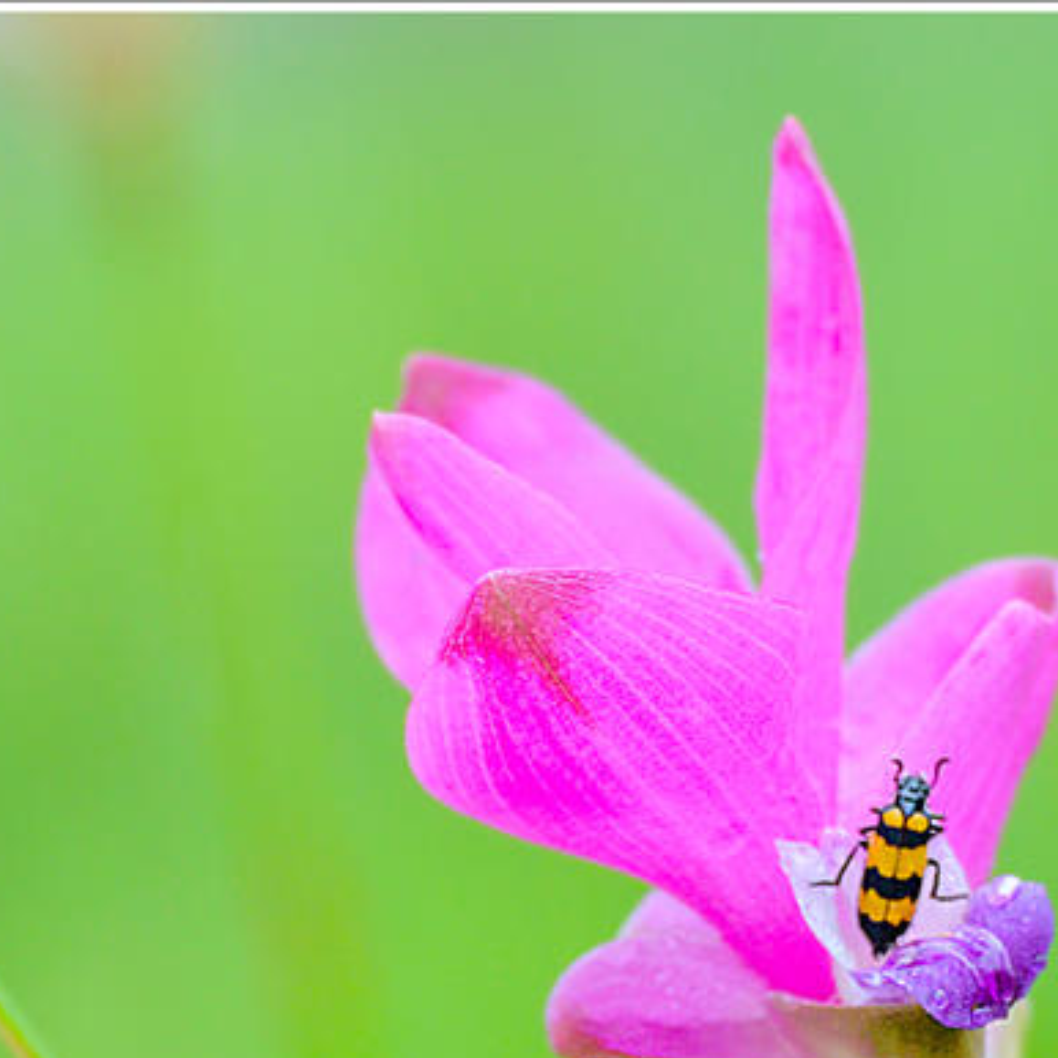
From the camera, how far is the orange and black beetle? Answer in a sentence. The orange and black beetle lies at roughly 188 millimeters from the camera.
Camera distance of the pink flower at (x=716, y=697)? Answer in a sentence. The distance between the lens and the pink flower at (x=716, y=697) is 185 millimeters.
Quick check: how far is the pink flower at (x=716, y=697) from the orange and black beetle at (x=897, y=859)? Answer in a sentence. A straight line from the pink flower at (x=716, y=697) to the orange and black beetle at (x=897, y=859) would be 14 millimeters long.
